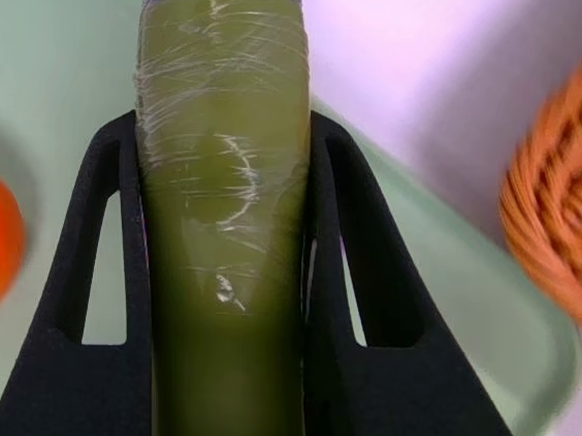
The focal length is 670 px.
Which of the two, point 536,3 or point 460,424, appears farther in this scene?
point 536,3

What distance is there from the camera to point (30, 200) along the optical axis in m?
0.279

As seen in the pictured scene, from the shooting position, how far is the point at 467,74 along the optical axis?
0.333m

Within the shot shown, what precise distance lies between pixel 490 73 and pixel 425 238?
0.295 feet

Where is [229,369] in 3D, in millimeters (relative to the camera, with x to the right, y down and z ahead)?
(-9, 21, 95)

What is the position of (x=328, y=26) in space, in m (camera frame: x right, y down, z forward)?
(0.017, -0.093, 0.328)

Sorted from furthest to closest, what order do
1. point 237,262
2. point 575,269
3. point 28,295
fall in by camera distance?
point 28,295 > point 575,269 > point 237,262

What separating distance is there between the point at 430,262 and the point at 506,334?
0.134 feet

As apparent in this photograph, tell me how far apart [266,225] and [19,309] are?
207 millimetres

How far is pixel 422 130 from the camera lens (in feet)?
1.054

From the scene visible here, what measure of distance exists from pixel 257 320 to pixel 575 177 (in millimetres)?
250

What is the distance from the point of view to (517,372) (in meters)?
0.300

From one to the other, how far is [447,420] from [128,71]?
0.259 m

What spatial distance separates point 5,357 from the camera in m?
0.264

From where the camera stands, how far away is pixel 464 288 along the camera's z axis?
1.000 feet

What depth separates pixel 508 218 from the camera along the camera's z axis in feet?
0.737

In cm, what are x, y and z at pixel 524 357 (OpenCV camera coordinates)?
(9.2, 5.6, 30.2)

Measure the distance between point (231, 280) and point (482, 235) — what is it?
0.730 ft

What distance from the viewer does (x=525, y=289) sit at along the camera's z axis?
1.000 ft

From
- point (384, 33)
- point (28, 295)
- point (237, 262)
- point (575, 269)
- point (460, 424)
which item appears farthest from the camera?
point (384, 33)

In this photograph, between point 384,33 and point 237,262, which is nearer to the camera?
point 237,262

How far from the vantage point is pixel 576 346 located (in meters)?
0.299

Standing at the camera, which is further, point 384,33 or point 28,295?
point 384,33
